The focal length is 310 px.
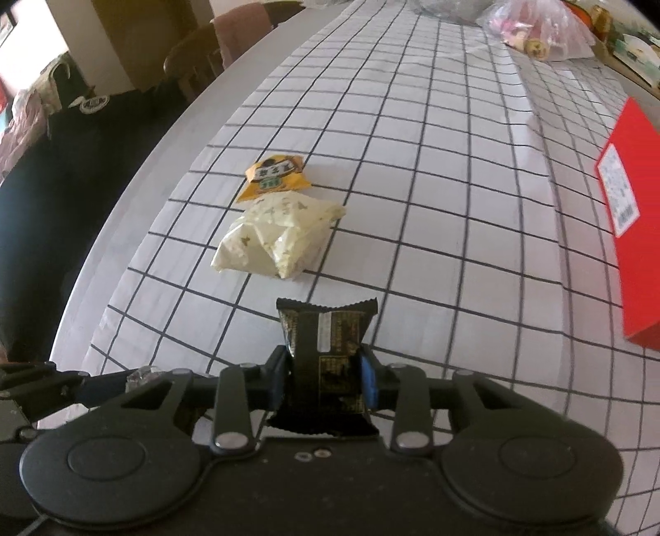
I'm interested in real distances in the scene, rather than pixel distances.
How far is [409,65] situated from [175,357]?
429mm

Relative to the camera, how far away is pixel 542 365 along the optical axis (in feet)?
0.514

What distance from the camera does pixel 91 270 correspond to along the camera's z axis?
23.9 cm

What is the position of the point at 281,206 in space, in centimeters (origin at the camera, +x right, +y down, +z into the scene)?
(-2.7, -4.5, 18.2)

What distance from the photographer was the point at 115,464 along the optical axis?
0.041m

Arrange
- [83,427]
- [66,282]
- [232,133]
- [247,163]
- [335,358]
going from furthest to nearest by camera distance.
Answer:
[66,282] > [232,133] > [247,163] > [335,358] > [83,427]

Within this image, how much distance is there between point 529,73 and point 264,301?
514 millimetres

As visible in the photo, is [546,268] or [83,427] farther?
[546,268]

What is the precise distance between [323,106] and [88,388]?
1.072ft

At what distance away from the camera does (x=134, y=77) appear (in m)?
1.420

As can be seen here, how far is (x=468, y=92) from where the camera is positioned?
29.0 cm

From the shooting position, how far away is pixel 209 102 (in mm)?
342

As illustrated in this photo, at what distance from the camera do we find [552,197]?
207 millimetres

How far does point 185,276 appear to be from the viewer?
0.218 metres

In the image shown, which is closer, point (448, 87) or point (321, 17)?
point (448, 87)

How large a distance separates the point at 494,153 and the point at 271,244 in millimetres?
224

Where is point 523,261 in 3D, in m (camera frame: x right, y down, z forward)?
(0.144, -0.014, 0.190)

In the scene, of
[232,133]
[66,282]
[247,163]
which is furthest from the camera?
[66,282]

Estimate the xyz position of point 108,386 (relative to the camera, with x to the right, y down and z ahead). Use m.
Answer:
(-0.126, 0.061, 0.139)

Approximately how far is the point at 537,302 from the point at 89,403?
0.291 m

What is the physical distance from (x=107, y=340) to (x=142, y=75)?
222.6cm

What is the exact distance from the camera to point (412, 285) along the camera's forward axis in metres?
0.193

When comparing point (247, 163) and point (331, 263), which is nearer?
point (331, 263)
